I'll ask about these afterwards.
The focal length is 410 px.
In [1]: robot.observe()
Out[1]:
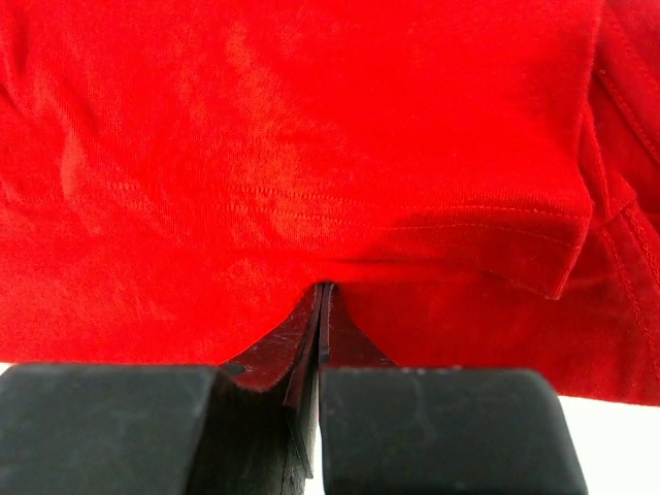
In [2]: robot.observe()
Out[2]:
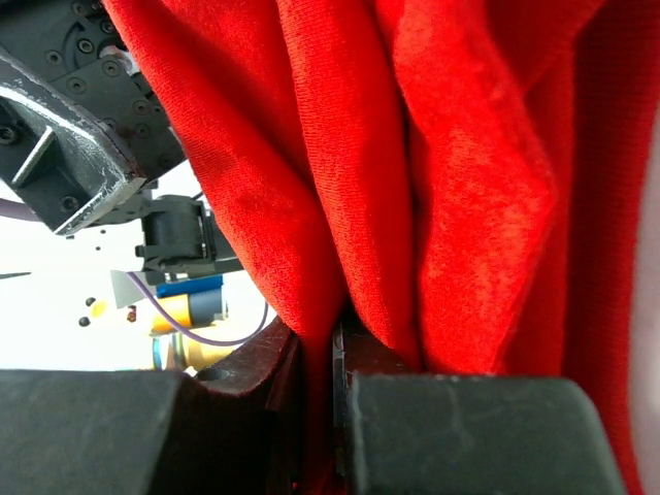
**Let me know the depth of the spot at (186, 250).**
It's roughly 45.5 centimetres from the lens.

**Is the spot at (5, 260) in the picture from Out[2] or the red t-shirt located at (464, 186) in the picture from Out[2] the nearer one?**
Should be the red t-shirt located at (464, 186) in the picture from Out[2].

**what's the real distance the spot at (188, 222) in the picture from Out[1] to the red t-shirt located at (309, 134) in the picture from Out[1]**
I'd say 5.3 centimetres.

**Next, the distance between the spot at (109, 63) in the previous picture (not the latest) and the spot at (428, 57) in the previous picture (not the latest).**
Looks like 11.1 centimetres.

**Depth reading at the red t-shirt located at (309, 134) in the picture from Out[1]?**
13.5 centimetres or so.

